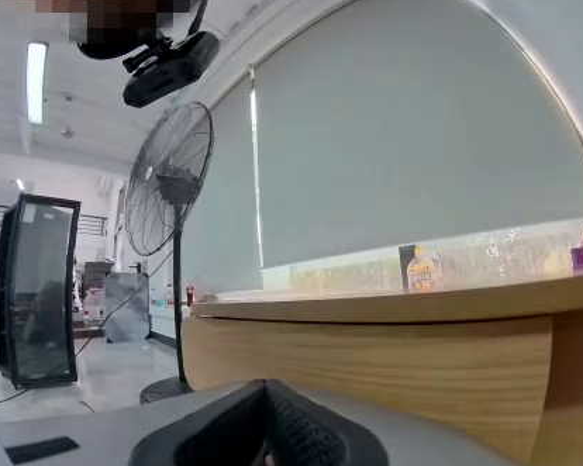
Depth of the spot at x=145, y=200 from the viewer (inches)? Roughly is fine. 38 in
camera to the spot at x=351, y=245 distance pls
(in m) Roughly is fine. 1.01 m
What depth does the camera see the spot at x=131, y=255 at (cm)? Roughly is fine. 294 cm
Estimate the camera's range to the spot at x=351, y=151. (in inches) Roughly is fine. 43 in
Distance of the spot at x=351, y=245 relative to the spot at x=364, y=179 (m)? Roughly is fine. 0.33 m
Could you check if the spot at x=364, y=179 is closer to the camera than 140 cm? yes
